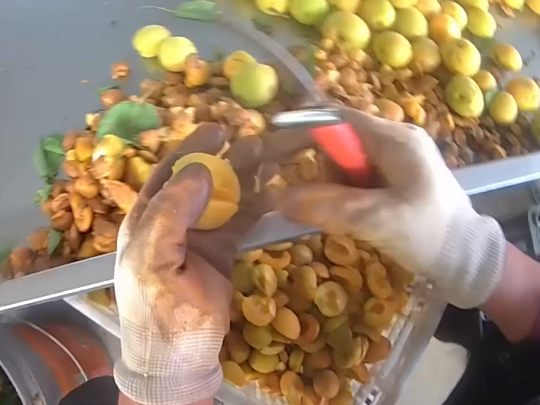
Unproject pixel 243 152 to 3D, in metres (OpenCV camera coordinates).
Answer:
(-0.018, -0.034, 0.266)

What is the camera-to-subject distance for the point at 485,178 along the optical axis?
35.6 centimetres

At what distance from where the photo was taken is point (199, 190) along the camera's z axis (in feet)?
0.68

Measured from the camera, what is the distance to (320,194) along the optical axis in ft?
0.66

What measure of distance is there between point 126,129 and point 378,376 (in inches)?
19.32

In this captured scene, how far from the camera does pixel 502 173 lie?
357mm

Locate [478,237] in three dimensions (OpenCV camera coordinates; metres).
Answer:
(0.122, 0.017, 0.205)

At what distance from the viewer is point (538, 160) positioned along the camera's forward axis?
1.188 feet

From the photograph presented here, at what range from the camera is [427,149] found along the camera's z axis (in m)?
0.21

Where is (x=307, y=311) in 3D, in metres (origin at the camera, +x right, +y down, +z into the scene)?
(0.055, 0.155, 0.546)

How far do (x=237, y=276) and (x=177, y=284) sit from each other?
1.141ft

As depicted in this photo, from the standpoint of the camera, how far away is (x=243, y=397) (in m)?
0.47

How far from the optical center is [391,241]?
0.650ft

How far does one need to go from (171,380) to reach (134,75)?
36.5 centimetres

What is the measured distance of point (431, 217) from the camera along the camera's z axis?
0.646ft
